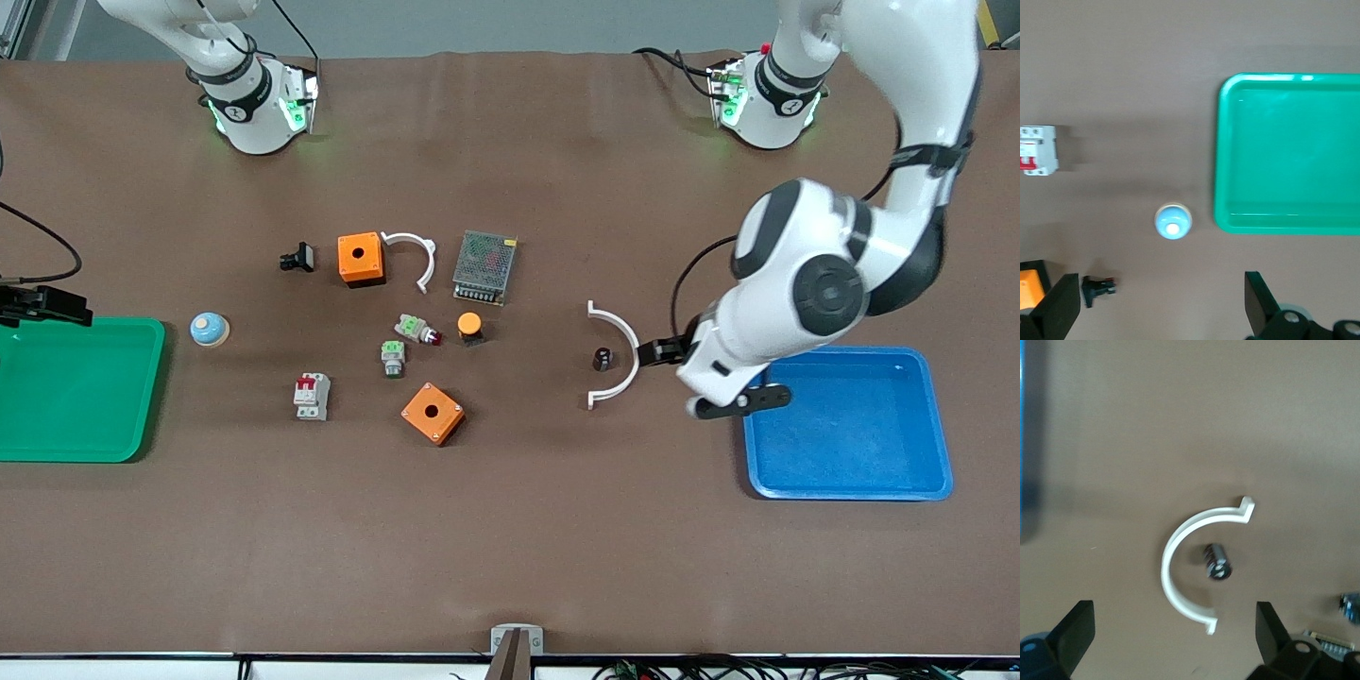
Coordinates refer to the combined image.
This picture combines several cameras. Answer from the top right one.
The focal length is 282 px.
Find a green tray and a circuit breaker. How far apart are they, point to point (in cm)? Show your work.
Green tray: at (1314, 225), depth ≈ 49.0 cm
Circuit breaker: at (1035, 149), depth ≈ 41.5 cm
Difference across the image ≈ 46.8 cm
Depth difference = 49.0 - 41.5 = 7.5 cm
Straight-line distance = sqrt(difference across the image^2 + depth difference^2) = sqrt(46.8^2 + 7.5^2) = 47.4 cm
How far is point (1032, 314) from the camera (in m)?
0.115
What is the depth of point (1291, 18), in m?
0.420
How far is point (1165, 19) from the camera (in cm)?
42.2
